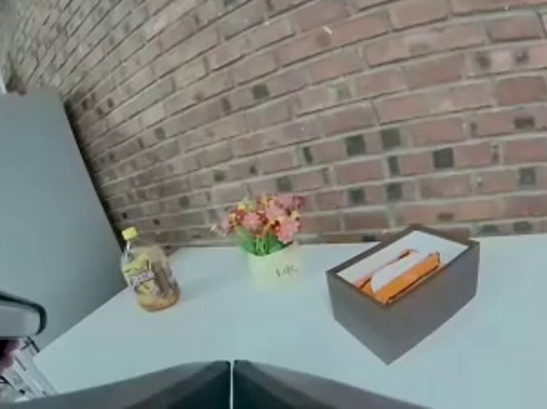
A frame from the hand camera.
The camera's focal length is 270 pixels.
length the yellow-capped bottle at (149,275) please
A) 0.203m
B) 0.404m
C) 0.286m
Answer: A
